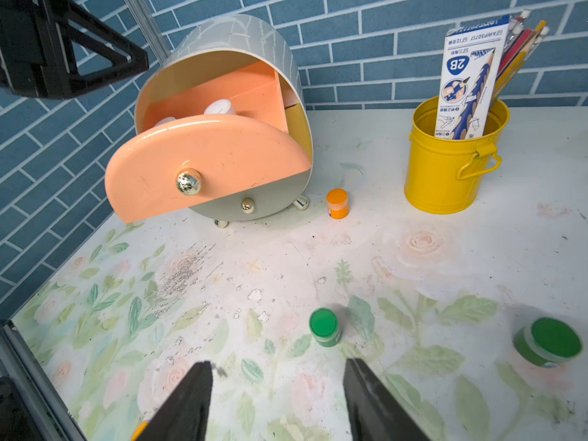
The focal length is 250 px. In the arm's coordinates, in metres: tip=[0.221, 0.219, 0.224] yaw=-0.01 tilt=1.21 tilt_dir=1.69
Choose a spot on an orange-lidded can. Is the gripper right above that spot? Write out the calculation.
Orange-lidded can: pixel (337, 198)
Going straight down, the gripper lands at: (338, 428)
Gap right in the picture ≈ 0.048 m
Gap up in the picture ≈ 0.264 m
Picture right, in the arm's axes = (cos(yaw), sin(yaw)) = (cos(-0.01), sin(-0.01)) = (1.000, -0.010)
Picture up, in the arm's axes = (-sin(yaw), cos(yaw)) = (0.010, 1.000)
Move = gap right · picture right + gap up · picture up = 0.048 · (1.000, -0.010) + 0.264 · (0.010, 1.000) = (0.051, 0.264) m
Target = tip + move = (0.221, 0.219) + (0.051, 0.264) = (0.272, 0.483) m
Length of the move = √(0.051² + 0.264²) = 0.269 m
Lined up (within 0.02 m)? 0.269 ≥ 0.02, so no
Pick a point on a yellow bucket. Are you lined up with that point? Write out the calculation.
Yellow bucket: pixel (447, 169)
Going straight down, the gripper lands at: (338, 428)
Gap right in the picture ≈ 0.179 m
Gap up in the picture ≈ 0.227 m
Picture right, in the arm's axes = (cos(yaw), sin(yaw)) = (cos(-0.01), sin(-0.01)) = (1.000, -0.010)
Picture up, in the arm's axes = (-sin(yaw), cos(yaw)) = (0.010, 1.000)
Move = gap right · picture right + gap up · picture up = 0.179 · (1.000, -0.010) + 0.227 · (0.010, 1.000) = (0.181, 0.225) m
Target = tip + move = (0.221, 0.219) + (0.181, 0.225) = (0.402, 0.444) m
Length of the move = √(0.181² + 0.225²) = 0.289 m
Lined up (within 0.02 m)? 0.289 ≥ 0.02, so no
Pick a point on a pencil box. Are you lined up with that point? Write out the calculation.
Pencil box: pixel (474, 43)
Going straight down, the gripper lands at: (338, 428)
Gap right in the picture ≈ 0.197 m
Gap up in the picture ≈ 0.264 m
Picture right, in the arm's axes = (cos(yaw), sin(yaw)) = (cos(-0.01), sin(-0.01)) = (1.000, -0.010)
Picture up, in the arm's axes = (-sin(yaw), cos(yaw)) = (0.010, 1.000)
Move = gap right · picture right + gap up · picture up = 0.197 · (1.000, -0.010) + 0.264 · (0.010, 1.000) = (0.200, 0.262) m
Target = tip + move = (0.221, 0.219) + (0.200, 0.262) = (0.421, 0.481) m
Length of the move = √(0.200² + 0.262²) = 0.330 m
Lined up (within 0.02 m)? 0.330 ≥ 0.02, so no
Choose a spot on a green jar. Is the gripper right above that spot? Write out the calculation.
Green jar: pixel (548, 343)
Going straight down, the gripper lands at: (338, 428)
Gap right in the picture ≈ 0.194 m
Gap up in the picture ≈ 0.050 m
Picture right, in the arm's axes = (cos(yaw), sin(yaw)) = (cos(-0.01), sin(-0.01)) = (1.000, -0.010)
Picture up, in the arm's axes = (-sin(yaw), cos(yaw)) = (0.010, 1.000)
Move = gap right · picture right + gap up · picture up = 0.194 · (1.000, -0.010) + 0.050 · (0.010, 1.000) = (0.195, 0.048) m
Target = tip + move = (0.221, 0.219) + (0.195, 0.048) = (0.416, 0.267) m
Length of the move = √(0.195² + 0.048²) = 0.201 m
Lined up (within 0.02 m)? 0.201 ≥ 0.02, so no
